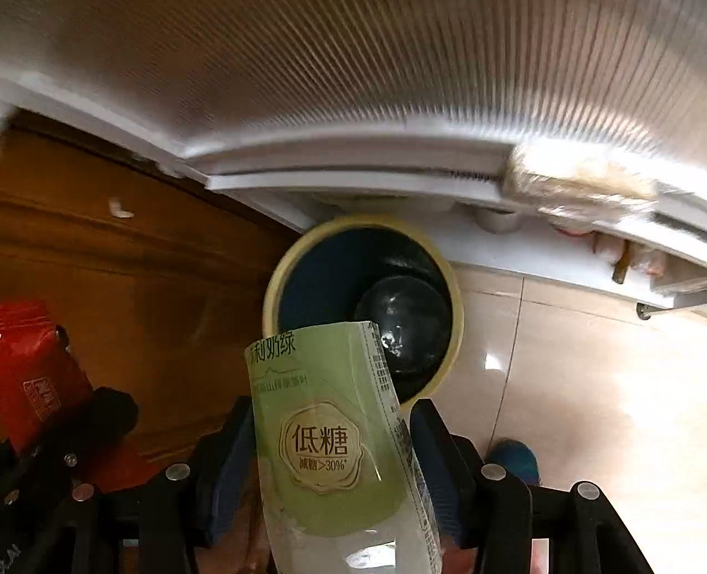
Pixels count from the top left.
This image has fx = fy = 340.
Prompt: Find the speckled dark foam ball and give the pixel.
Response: speckled dark foam ball not visible

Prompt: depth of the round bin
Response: 578 millimeters

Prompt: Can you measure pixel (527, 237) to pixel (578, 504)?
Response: 411 millimeters

